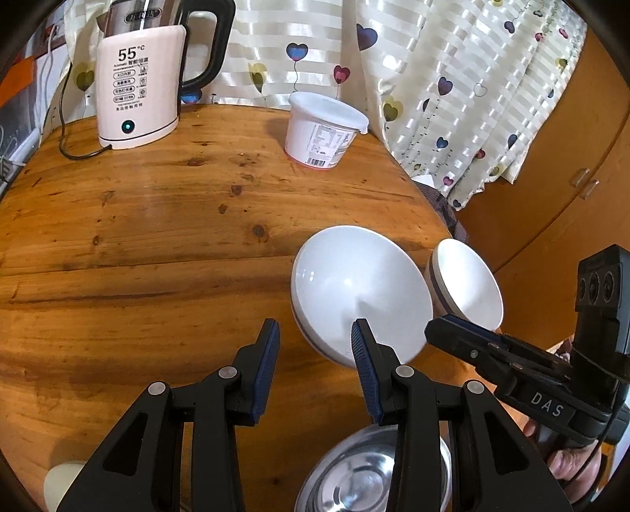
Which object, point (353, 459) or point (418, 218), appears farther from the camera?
point (418, 218)

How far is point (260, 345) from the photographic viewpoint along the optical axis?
3.85 inches

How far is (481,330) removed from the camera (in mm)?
146

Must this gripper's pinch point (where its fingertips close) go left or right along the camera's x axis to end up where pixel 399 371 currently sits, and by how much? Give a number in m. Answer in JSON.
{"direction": "right", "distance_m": 0.031}

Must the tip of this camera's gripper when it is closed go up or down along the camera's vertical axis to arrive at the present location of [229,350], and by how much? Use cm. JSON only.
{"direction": "down", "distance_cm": 3.0}

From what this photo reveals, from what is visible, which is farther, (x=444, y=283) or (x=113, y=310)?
(x=444, y=283)

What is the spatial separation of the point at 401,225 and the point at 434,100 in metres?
0.56

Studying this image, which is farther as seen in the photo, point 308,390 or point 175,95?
point 175,95

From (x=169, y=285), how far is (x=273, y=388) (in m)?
0.12

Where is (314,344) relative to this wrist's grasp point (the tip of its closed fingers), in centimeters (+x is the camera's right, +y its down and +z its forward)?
(0.1, 1.2, 0.5)

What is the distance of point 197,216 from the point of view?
0.22 m

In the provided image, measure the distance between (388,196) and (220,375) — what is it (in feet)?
1.17

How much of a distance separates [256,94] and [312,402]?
541 millimetres

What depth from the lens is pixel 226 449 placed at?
0.05 meters

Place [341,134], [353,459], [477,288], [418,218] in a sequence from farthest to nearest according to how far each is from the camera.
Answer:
[418,218] → [341,134] → [477,288] → [353,459]

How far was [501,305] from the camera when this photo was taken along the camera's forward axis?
8.32 inches

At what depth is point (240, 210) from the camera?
0.805 feet

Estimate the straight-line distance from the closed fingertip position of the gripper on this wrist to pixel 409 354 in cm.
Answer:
7.0

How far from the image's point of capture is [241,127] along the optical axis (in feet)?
1.15

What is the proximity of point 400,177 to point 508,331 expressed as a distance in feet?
2.75

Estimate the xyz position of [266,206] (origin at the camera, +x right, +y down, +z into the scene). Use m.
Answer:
(-0.052, -0.063, 0.261)

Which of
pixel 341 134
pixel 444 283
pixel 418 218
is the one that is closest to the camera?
pixel 444 283

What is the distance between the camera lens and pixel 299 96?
11.06 inches

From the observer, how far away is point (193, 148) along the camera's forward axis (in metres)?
0.28

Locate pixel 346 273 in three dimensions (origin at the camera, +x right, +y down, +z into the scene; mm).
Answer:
(24, 7, 171)

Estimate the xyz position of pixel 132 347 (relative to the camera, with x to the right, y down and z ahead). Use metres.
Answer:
(-0.136, 0.063, 0.137)

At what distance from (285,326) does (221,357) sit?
0.191 ft
